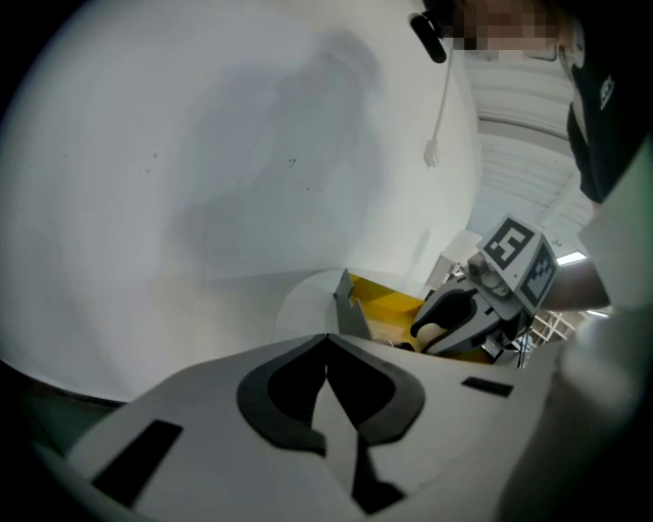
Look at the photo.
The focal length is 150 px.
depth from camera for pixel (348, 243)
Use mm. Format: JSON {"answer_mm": 472}
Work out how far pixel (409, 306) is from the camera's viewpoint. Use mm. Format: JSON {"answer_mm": 311}
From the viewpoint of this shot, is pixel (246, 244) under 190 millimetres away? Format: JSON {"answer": false}
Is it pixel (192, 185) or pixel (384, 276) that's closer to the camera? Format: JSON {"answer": "pixel (192, 185)"}
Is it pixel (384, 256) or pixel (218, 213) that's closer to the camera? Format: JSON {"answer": "pixel (218, 213)"}
